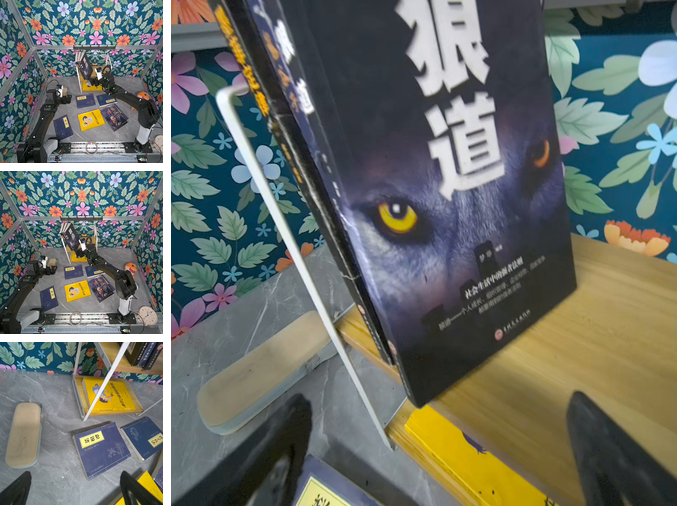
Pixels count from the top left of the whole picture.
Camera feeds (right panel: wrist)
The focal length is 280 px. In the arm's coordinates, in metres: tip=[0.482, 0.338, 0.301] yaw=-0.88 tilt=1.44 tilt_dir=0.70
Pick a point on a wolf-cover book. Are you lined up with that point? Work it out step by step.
Wolf-cover book: at (449, 220)
Spot straight below the gripper: (441, 493)
Offset right in the picture ≈ 0.012 m
Offset up in the picture ≈ 0.089 m
Picture right, in the arm's axes = (cos(yaw), sin(yaw)) = (cos(-0.88), sin(-0.88)) = (0.637, -0.771)
Picture up, in the arm's axes = (-sin(yaw), cos(yaw)) = (0.771, 0.637)
Move = offset right × picture right + offset up × picture up = 0.012 × (0.637, -0.771) + 0.089 × (0.771, 0.637) = (0.076, 0.047) m
Goal = tip + move = (0.482, 0.338) + (0.076, 0.047) = (0.558, 0.385) m
Distance to move = √(0.076² + 0.047²) = 0.089 m
Lined up (within 0.02 m)? 0.089 ≥ 0.02, so no
